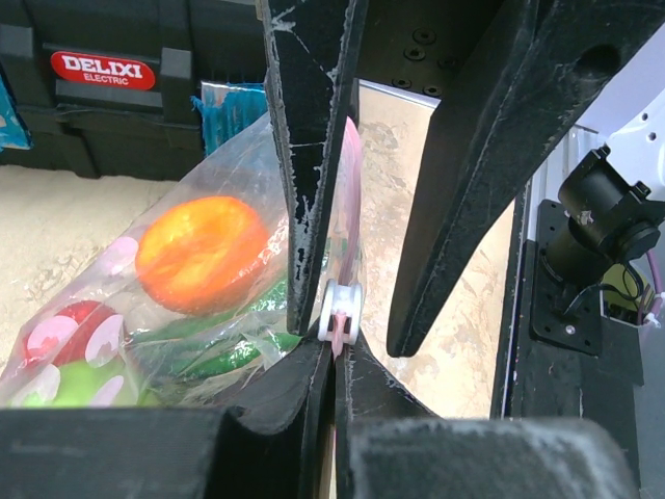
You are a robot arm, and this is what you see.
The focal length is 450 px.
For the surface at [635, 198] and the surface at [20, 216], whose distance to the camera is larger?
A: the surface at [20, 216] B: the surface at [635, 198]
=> A
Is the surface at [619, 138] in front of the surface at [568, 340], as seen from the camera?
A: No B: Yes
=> B
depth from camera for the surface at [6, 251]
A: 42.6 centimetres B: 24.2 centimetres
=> A
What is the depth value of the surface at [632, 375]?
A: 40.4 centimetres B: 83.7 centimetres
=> A
